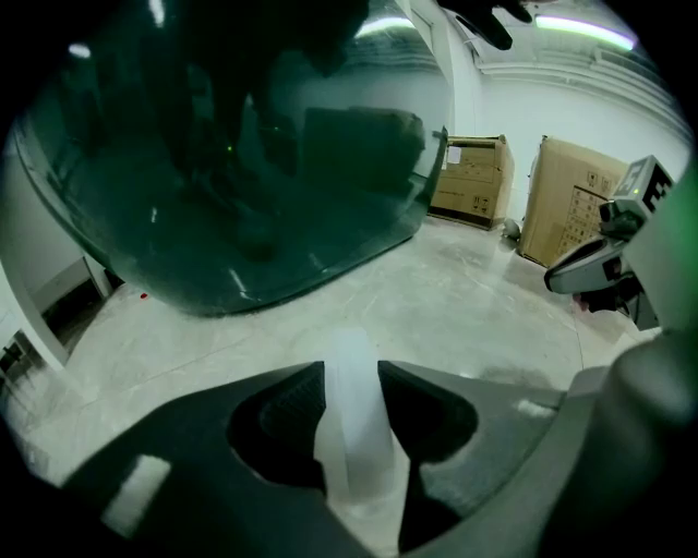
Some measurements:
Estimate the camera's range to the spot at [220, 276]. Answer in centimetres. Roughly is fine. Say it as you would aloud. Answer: Seventeen centimetres.
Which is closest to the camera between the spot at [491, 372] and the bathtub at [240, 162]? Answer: The bathtub at [240, 162].
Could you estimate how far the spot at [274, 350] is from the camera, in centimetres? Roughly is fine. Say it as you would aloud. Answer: Nineteen centimetres.
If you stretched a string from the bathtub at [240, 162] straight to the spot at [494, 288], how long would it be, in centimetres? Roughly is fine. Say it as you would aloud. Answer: Forty-six centimetres.
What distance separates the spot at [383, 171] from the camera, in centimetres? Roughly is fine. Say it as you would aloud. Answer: Twenty-four centimetres.
